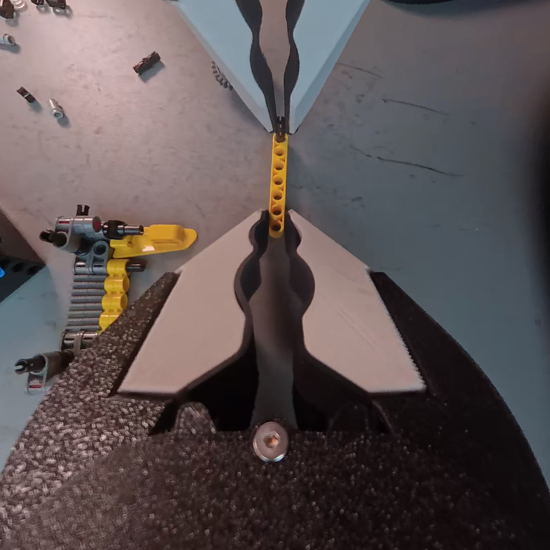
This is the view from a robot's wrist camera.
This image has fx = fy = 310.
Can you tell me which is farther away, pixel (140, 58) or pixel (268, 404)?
pixel (140, 58)

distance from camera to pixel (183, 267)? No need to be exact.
~10 centimetres

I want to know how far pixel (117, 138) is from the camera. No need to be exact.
~16 centimetres

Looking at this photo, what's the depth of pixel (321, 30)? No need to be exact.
~9 centimetres

